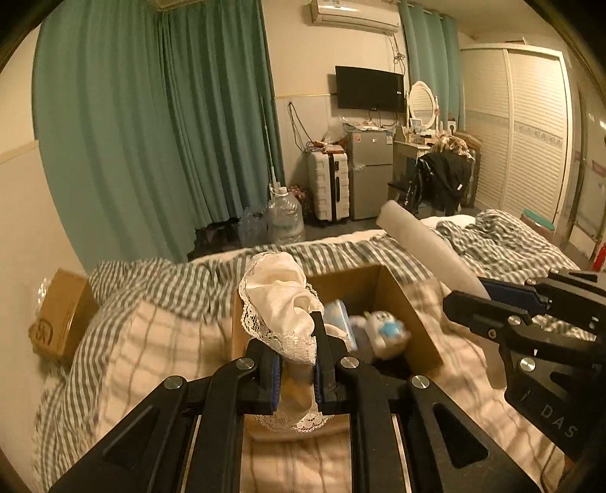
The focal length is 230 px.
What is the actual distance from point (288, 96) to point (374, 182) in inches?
43.53

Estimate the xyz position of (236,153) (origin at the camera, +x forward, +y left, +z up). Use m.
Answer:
(1.962, 0.533, 0.983)

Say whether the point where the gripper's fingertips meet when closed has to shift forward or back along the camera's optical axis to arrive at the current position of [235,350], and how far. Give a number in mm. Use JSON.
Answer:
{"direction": "forward", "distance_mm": 106}

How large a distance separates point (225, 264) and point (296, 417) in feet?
1.419

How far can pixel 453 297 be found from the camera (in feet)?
0.340

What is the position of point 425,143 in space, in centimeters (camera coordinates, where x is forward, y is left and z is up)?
(178.0, -126.2, 112.2)

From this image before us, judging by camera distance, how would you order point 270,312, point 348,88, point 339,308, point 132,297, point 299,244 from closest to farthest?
point 270,312, point 339,308, point 132,297, point 299,244, point 348,88

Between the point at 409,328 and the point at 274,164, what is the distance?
2102mm

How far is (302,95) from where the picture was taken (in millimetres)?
1724

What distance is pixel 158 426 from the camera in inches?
1.80

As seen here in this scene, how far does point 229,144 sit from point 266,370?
2.229 m

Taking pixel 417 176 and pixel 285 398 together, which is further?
pixel 417 176

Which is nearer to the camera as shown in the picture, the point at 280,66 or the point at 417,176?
the point at 417,176

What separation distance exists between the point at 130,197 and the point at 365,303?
1238mm

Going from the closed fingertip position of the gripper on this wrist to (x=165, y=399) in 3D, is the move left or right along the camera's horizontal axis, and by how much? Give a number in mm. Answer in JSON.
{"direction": "left", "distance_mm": 41}

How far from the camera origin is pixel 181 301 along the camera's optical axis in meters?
0.426

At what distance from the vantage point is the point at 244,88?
164.4cm

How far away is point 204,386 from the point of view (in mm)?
72

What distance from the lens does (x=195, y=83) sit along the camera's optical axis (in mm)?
1491

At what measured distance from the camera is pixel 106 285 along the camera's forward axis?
1.582 ft

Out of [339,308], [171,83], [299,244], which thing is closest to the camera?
[339,308]

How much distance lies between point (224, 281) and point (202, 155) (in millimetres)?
1870

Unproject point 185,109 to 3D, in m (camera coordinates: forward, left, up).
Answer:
(1.617, 0.979, 1.352)

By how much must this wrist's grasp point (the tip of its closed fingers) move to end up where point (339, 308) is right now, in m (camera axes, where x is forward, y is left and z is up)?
(0.175, -0.061, -0.030)

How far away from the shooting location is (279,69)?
156.6 centimetres

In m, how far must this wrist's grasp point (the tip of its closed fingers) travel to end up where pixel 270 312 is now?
0.038

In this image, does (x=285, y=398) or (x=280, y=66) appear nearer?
(x=285, y=398)
